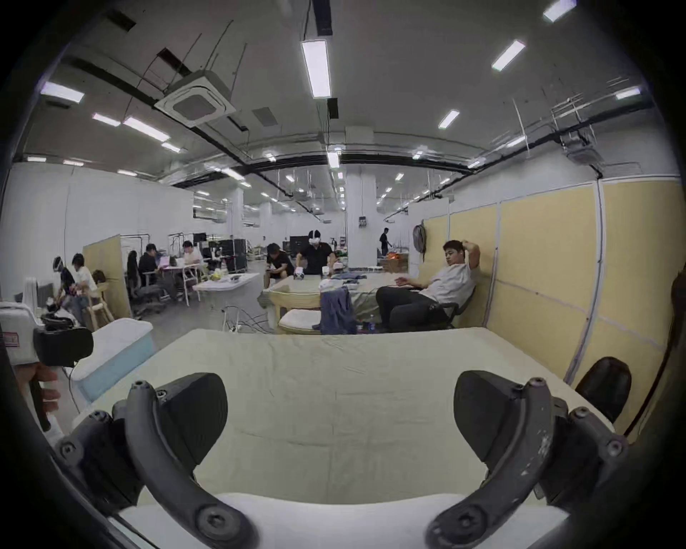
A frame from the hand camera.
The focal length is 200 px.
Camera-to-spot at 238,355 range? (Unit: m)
0.89
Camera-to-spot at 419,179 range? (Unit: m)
7.70
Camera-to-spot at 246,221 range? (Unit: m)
7.47
